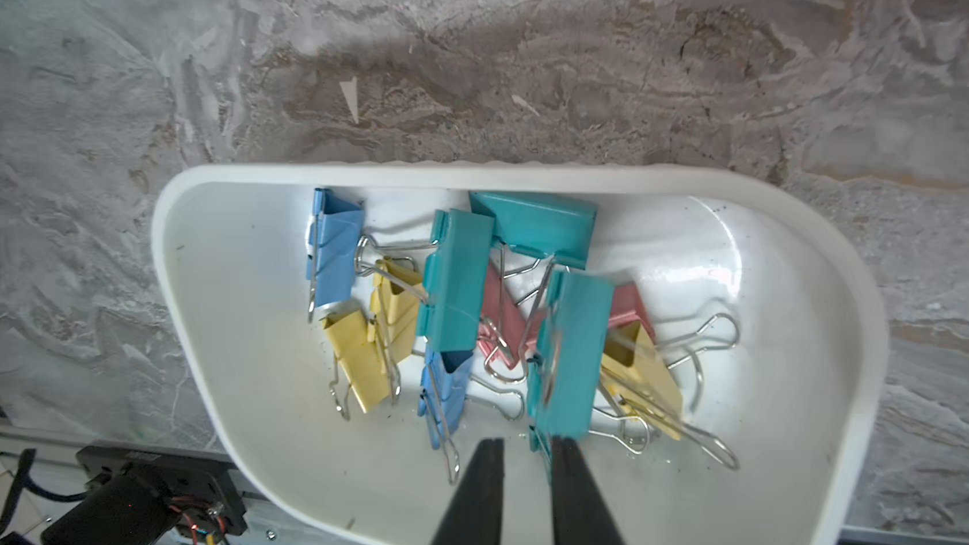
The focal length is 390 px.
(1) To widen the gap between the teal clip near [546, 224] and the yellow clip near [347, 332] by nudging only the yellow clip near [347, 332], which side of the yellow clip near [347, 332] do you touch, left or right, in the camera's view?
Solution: Right
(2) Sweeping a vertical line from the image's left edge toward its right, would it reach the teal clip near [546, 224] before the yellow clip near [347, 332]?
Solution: No
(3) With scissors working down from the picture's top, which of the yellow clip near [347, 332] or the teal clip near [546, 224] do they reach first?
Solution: The teal clip
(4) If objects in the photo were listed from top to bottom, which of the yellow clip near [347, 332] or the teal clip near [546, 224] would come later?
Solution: The yellow clip
